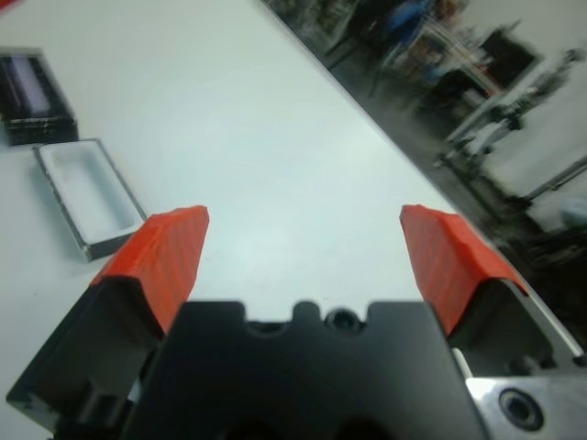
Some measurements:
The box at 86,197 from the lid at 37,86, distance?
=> 11.4 cm
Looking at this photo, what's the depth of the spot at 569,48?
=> 239.4 cm
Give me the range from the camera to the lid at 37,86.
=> 23.1 cm
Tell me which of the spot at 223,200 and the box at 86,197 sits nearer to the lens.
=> The box at 86,197
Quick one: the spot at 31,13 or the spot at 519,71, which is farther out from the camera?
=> The spot at 519,71
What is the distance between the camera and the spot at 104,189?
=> 23.0 cm
